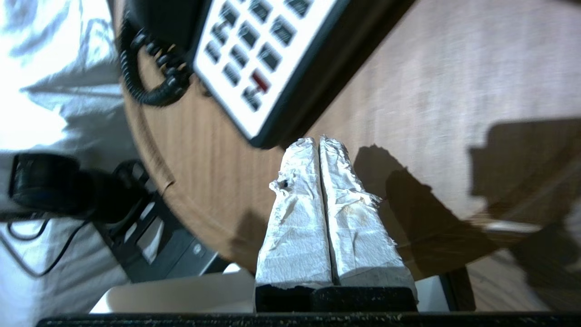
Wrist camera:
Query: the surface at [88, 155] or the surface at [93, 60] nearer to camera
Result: surface at [93, 60]
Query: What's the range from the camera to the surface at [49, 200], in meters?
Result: 0.370
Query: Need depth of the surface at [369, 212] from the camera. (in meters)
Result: 0.086
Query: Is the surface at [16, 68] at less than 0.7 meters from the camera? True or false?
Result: True.
